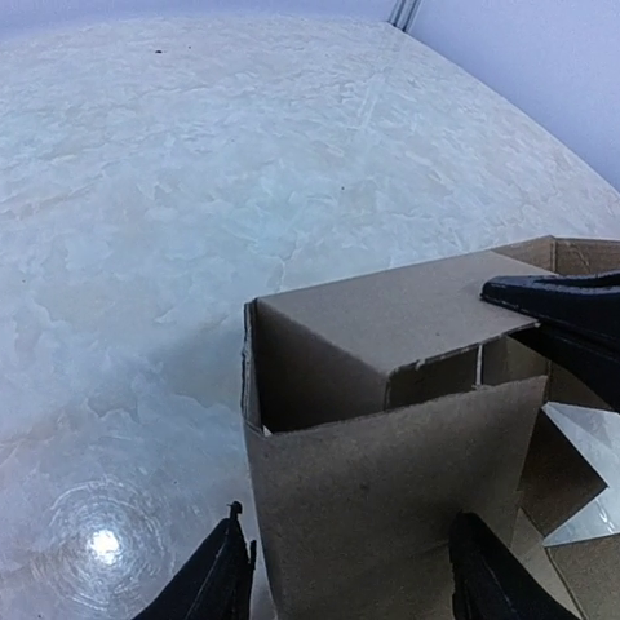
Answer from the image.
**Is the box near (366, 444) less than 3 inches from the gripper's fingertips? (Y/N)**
Y

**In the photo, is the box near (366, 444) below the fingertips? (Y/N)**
N

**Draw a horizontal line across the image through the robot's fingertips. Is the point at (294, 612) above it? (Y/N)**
N

